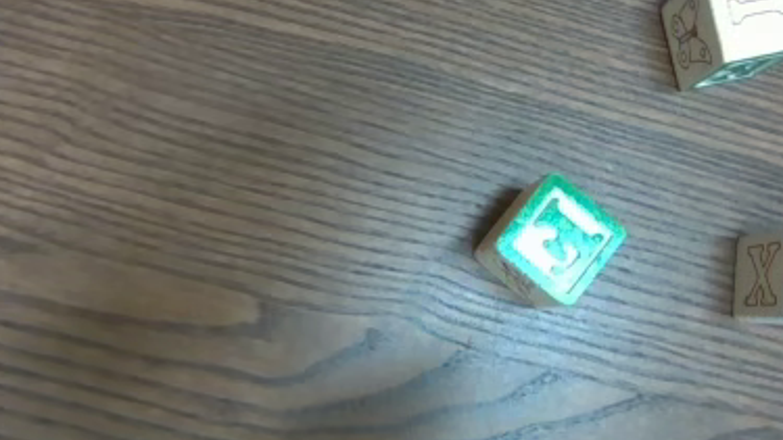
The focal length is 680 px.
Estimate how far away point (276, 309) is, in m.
0.223
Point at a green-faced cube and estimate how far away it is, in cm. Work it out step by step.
Location: (552, 242)
Edge pixels: (507, 209), (594, 278)
Span in pixels = sqrt((594 - 507)**2 + (278 - 209)**2) = 111 px
True span ~ 3.3 cm
Distance from the camera = focal length * true span / span in pixels = 680 * 3.3 / 111 = 20.2 cm
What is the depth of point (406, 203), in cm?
22.9
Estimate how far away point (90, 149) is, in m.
0.219
